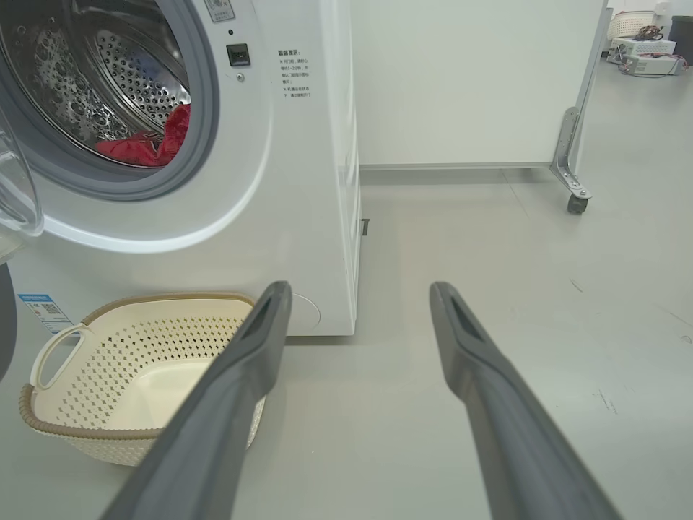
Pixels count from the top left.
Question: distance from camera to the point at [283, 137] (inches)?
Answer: The depth is 16.1 in.

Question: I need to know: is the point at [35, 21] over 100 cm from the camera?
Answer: No

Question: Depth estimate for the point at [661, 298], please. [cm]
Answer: Depth: 65.7 cm.

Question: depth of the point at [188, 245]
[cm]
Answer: Approximately 50.0 cm.

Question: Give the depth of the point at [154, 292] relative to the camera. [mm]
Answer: About 558 mm.

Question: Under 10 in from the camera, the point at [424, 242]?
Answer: No

